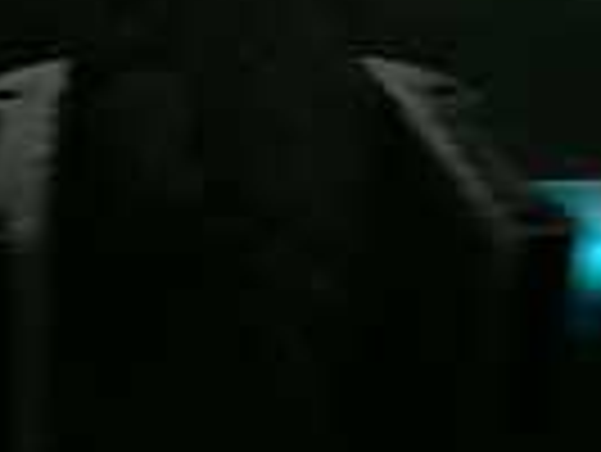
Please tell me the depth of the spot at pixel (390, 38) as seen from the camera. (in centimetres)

Around 16.9 centimetres.

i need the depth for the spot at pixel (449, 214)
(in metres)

The spot at pixel (449, 214) sits about 0.088 metres away.

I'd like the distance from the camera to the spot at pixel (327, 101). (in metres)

The depth is 0.106 metres.

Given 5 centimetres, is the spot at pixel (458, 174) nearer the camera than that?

No.

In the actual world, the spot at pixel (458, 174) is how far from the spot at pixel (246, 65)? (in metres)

It comes to 0.033 metres.

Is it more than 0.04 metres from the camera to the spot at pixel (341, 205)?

Yes.

